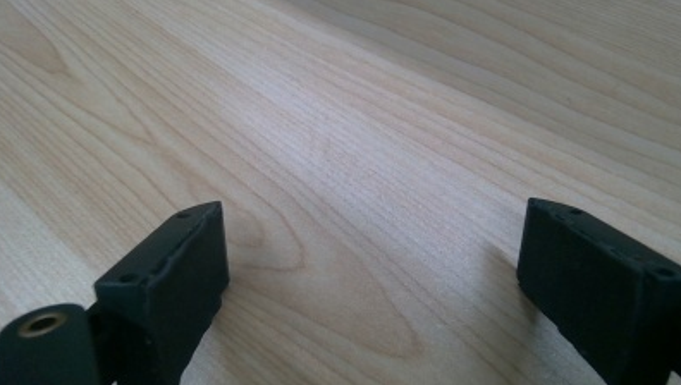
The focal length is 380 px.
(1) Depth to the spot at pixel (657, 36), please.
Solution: about 15.4 cm
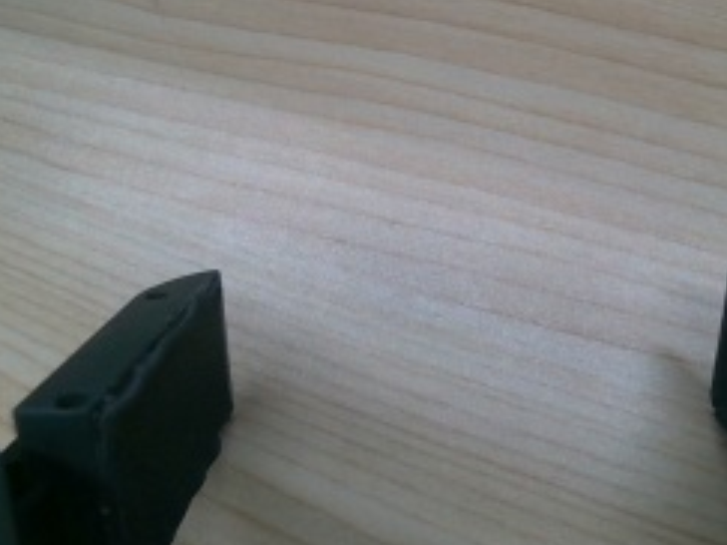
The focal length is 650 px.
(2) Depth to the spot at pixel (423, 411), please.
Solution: about 10.5 cm
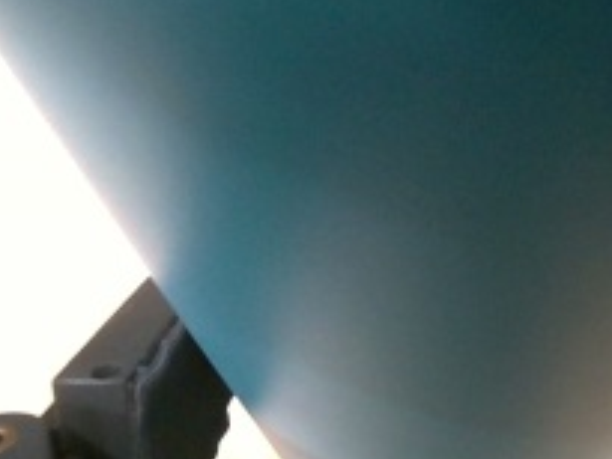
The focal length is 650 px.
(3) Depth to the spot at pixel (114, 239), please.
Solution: about 19.2 cm
